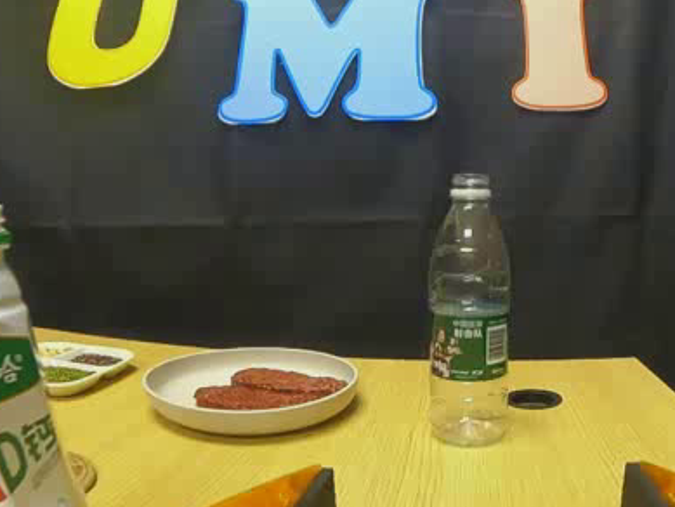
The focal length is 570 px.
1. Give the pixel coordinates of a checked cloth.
Not in this picture.
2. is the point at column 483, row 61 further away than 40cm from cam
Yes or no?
Yes.
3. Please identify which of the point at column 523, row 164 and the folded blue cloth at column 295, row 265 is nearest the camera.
Not found.
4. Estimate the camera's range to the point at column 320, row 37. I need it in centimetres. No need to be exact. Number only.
87
